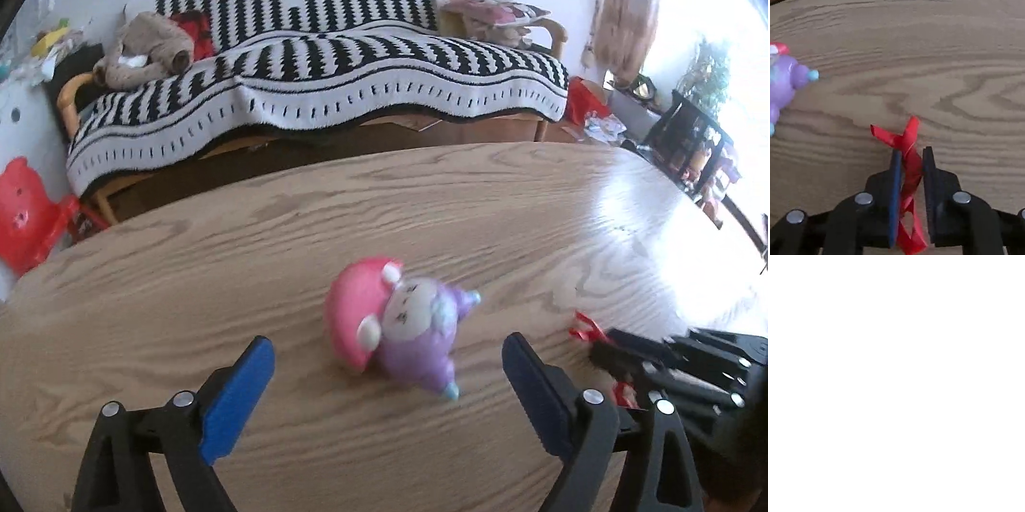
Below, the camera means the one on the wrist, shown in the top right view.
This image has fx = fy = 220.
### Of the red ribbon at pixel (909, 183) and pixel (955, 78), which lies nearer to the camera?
red ribbon at pixel (909, 183)

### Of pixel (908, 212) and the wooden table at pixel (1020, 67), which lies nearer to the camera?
pixel (908, 212)

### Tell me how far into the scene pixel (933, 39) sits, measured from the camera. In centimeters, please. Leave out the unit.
18.1

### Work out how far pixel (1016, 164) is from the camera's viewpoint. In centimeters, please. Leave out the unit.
12.1

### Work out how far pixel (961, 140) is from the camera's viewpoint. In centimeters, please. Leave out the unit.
13.5

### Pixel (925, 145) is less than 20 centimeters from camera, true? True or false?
True

